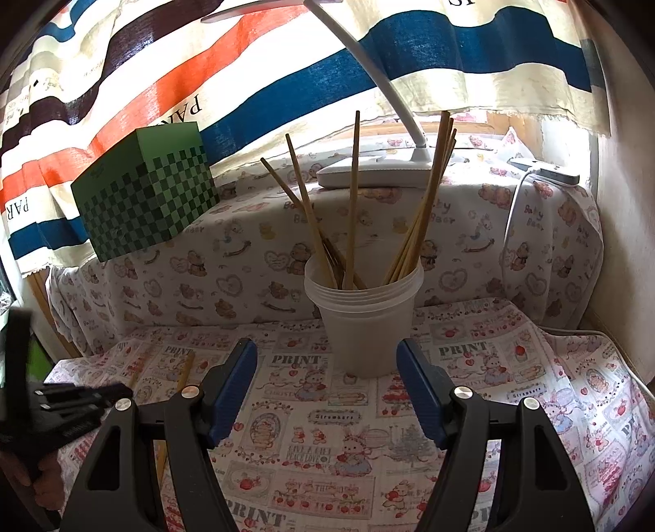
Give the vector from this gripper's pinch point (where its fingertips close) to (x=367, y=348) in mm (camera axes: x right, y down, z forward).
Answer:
(31, 23, 67)

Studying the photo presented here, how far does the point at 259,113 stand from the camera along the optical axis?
0.932 ft

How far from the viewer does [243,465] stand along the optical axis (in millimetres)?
153

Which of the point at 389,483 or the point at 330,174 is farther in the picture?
the point at 330,174

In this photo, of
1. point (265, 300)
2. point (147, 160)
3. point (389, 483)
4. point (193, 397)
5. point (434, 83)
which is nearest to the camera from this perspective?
point (193, 397)

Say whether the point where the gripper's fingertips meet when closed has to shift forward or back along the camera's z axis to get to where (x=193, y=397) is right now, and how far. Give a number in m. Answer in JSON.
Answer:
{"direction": "back", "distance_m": 0.063}

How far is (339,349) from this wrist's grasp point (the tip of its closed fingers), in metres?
0.09

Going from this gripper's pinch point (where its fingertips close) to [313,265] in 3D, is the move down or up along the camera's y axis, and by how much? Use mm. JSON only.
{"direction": "up", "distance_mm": 46}

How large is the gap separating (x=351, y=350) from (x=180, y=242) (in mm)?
227

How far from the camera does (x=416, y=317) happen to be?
275 millimetres

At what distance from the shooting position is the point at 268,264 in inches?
10.62

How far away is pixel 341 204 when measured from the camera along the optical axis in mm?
231

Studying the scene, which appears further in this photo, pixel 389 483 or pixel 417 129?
pixel 417 129

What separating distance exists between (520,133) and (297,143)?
354mm

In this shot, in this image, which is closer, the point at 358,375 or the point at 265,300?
the point at 358,375

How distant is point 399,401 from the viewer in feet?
0.62

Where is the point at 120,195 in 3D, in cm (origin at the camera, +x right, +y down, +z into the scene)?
(-23.7, -9.2, 20.4)

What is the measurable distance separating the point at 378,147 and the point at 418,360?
11.76 inches

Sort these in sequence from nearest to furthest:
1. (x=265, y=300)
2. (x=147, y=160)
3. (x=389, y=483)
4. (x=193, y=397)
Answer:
(x=193, y=397) → (x=389, y=483) → (x=147, y=160) → (x=265, y=300)

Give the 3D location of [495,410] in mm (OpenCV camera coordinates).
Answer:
(57, 46, 62)

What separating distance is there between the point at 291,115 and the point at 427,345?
32.6 centimetres

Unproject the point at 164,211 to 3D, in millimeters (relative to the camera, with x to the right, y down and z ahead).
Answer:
(-176, -70, 223)

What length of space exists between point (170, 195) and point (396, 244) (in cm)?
25.2

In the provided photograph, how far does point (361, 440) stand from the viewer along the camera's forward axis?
0.16 m

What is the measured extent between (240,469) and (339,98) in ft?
1.34

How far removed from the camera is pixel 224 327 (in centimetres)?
31.7

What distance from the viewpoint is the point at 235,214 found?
0.25m
